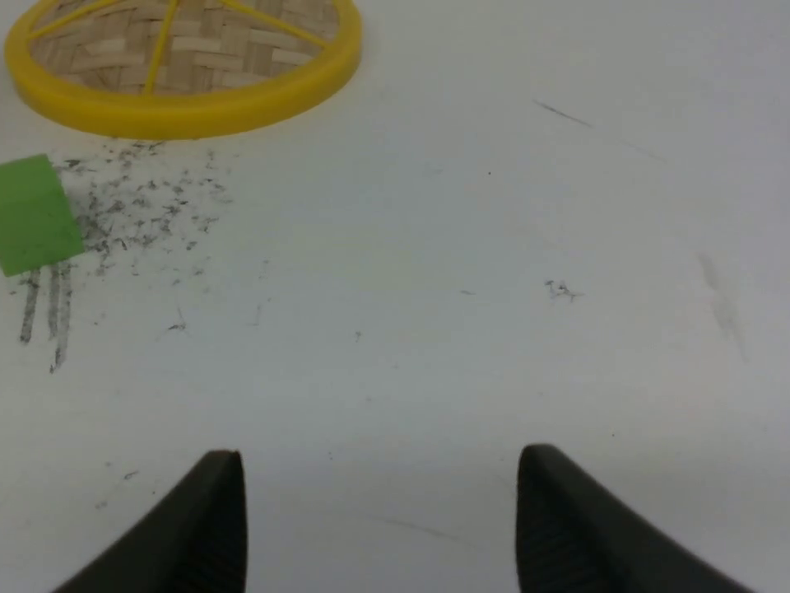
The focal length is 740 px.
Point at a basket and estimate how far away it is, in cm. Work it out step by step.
Pixel: (137, 68)
Edge pixels: (11, 69), (355, 69)
Size in pixels = 355 - 11 = 344 px
True size ≈ 20.0 cm
Distance from the camera = focal length * true size / size in pixels = 740 * 20.0 / 344 = 43.0 cm
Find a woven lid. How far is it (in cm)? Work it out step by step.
Pixel: (228, 44)
Edge pixels: (30, 47), (322, 47)
Size in pixels = 322 - 30 = 292 px
True size ≈ 17.5 cm
Distance from the camera = focal length * true size / size in pixels = 740 * 17.5 / 292 = 44.3 cm
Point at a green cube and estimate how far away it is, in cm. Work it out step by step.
Pixel: (16, 188)
Edge pixels: (6, 163), (45, 264)
Size in pixels = sqrt((45 - 6)^2 + (264 - 163)^2) = 108 px
True size ≈ 4.6 cm
Distance from the camera = focal length * true size / size in pixels = 740 * 4.6 / 108 = 31.5 cm
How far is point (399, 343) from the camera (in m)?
0.295
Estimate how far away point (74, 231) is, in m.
0.329
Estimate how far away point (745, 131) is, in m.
0.408
